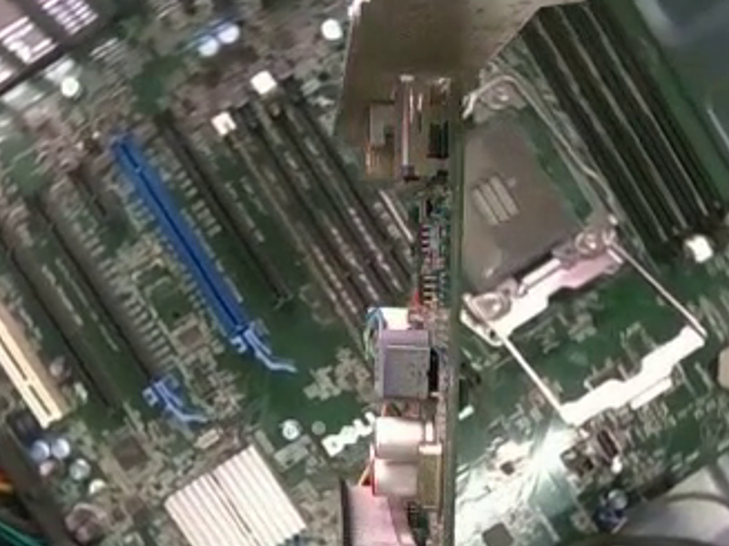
distance from point (580, 23) to the motherboard at (163, 395) is roughly 0.224 m
The distance from the camera to the motherboard at (163, 395) is 0.343 m.
The distance of point (556, 513) from the CPU socket at (545, 228) is about 0.120 m.
Measured in 3D, the distance from point (54, 172) to point (315, 270) is 0.113 m.
Relative to the camera, the CPU socket at (545, 228) sits at a depth of 0.364 m.
The z-distance from the camera to point (556, 513) is 0.367 m.
Seen from the camera, point (239, 489) lies at a depth of 0.350 m.
